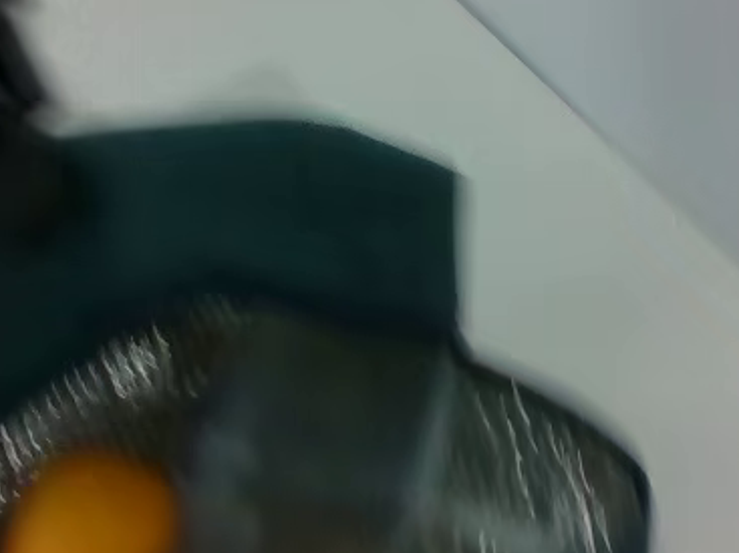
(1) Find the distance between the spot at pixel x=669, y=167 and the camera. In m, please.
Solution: 0.569 metres
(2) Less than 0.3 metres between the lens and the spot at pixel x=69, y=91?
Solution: No
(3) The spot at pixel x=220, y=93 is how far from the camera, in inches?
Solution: 23.9 inches
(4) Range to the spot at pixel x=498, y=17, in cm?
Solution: 63.5 centimetres
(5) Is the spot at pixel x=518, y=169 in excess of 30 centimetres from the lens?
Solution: Yes
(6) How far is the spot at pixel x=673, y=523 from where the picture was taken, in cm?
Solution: 44.2 centimetres
